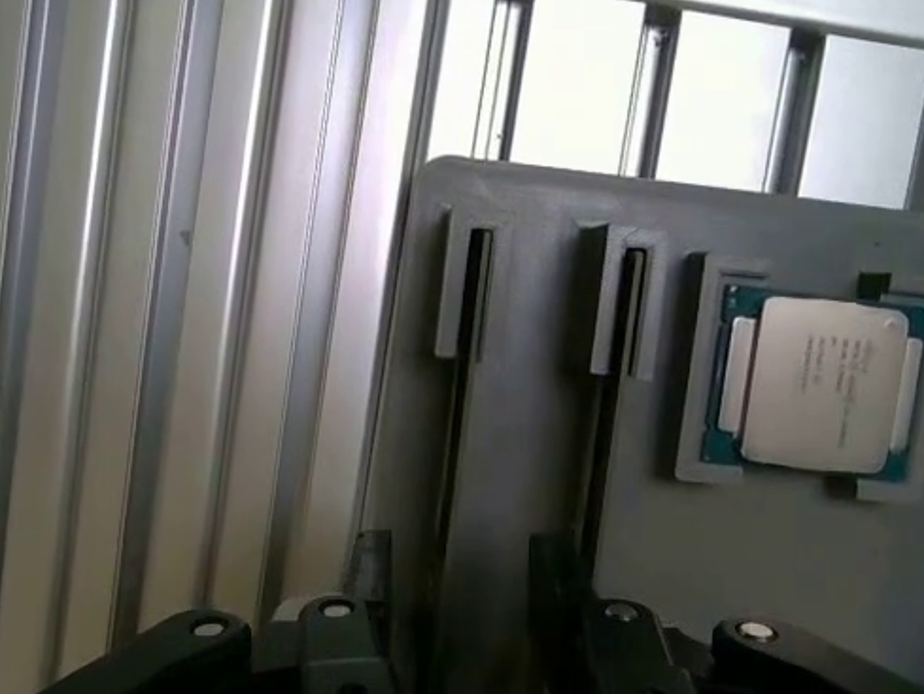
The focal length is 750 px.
How wide is the square processor, for grasping purposes?
1. 5.2 cm
2. 3.3 cm
3. 2.1 cm
4. 1.4 cm
Answer: 1.
Depth of the square processor from the viewer?
1. 10.9 cm
2. 18.2 cm
Answer: 2.
